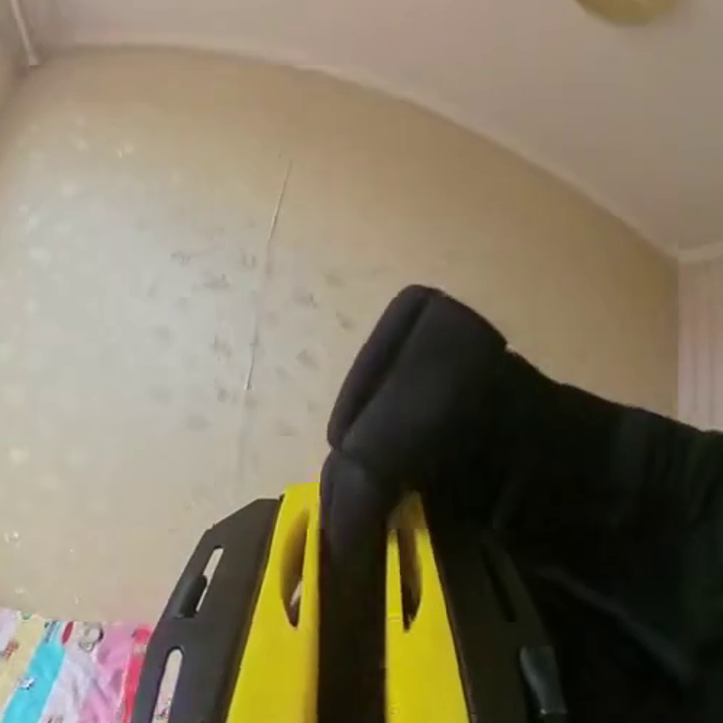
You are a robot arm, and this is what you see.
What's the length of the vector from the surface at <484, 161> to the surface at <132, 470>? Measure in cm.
241.2 cm

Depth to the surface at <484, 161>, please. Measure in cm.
229.7 cm

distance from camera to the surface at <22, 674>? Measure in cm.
73.3 cm

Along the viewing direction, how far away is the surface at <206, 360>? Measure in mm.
1585 mm

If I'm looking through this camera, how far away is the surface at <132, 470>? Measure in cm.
140.3 cm

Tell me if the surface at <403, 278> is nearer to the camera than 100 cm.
no

